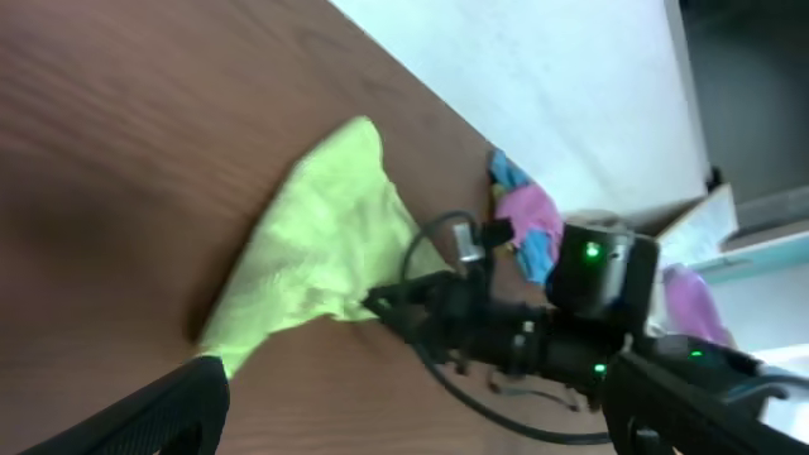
What is the separation between the fingertips and the cloth at (321,240), in cm? Tell me briefly.
The gap from the gripper tips to the cloth at (321,240) is around 25 cm.
